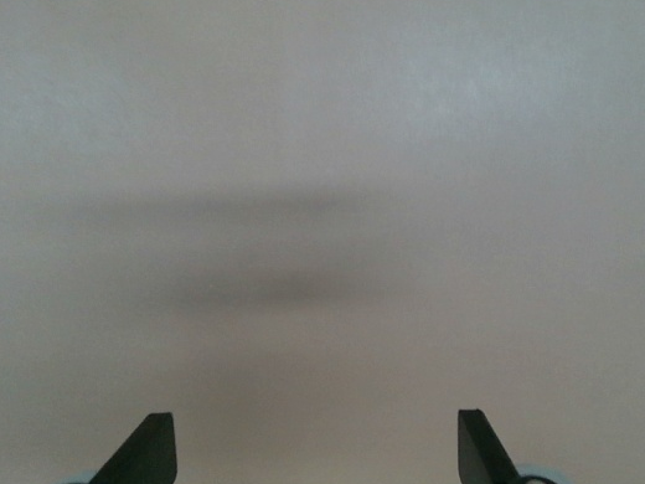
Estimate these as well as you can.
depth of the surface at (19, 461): 66.0 cm
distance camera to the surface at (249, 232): 56.1 cm
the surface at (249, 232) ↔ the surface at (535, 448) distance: 43.9 cm
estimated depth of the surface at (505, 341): 55.3 cm
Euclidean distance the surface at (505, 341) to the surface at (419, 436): 16.1 cm
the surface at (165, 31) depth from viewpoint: 52.2 cm
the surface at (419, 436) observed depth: 59.3 cm
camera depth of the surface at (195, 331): 59.5 cm
